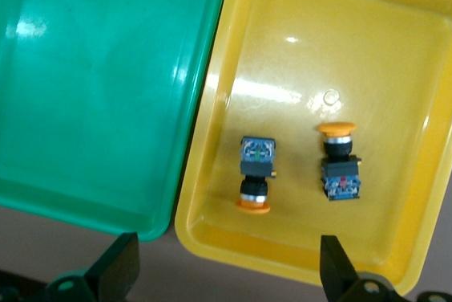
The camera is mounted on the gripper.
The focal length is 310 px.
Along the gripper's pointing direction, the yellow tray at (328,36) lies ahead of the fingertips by 0.189 metres.
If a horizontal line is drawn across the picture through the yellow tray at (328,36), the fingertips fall below it.
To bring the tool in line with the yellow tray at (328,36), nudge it right.
